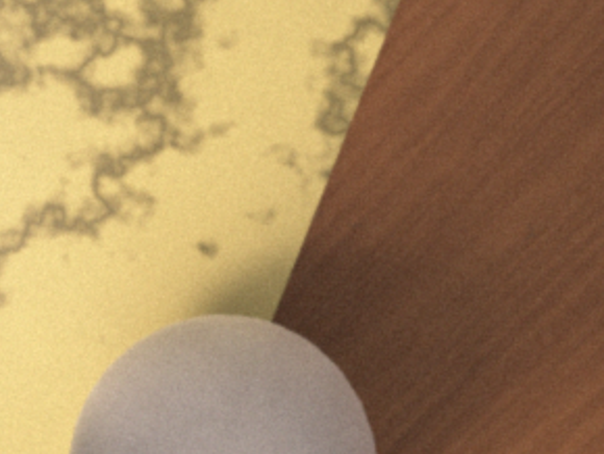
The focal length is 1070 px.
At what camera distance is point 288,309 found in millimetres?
219

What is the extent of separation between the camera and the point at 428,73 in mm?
205

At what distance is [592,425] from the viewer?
0.227 meters

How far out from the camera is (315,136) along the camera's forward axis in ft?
0.680

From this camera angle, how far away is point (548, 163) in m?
0.211

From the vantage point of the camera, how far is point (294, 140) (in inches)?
8.16

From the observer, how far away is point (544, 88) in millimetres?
206
